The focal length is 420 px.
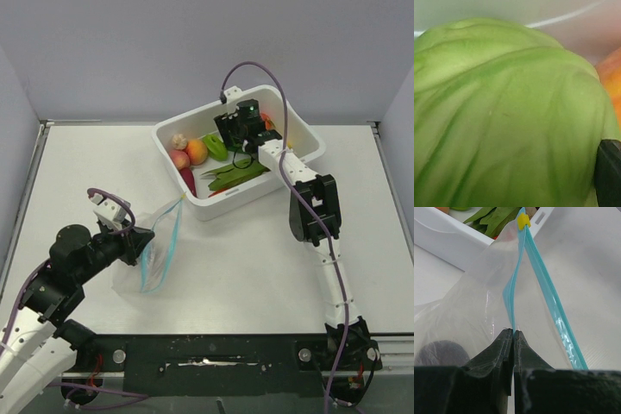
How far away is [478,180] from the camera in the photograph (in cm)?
12.3

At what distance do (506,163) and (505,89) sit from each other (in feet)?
0.07

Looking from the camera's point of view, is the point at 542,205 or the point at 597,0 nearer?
the point at 542,205

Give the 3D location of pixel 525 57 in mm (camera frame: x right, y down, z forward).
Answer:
(2, -14, 128)

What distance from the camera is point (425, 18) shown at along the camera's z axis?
170 millimetres

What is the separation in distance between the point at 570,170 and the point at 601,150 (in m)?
0.01

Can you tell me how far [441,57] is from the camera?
12.7cm

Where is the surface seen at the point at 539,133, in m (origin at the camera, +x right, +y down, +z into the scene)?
(0.006, 0.009, 0.124)

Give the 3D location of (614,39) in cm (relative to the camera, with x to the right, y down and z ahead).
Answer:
(4.7, -3.1, 20.4)

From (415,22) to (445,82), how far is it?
6.0 cm

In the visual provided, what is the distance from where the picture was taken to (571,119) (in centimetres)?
12.8

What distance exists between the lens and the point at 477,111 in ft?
0.39

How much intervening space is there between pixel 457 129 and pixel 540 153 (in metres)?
0.03

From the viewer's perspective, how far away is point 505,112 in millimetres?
121

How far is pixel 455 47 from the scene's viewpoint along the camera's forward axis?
12.8cm

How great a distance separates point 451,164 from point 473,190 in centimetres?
1.0

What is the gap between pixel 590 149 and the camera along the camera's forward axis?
133 mm

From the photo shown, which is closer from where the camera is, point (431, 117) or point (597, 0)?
point (431, 117)

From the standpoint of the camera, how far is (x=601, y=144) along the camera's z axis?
137 mm
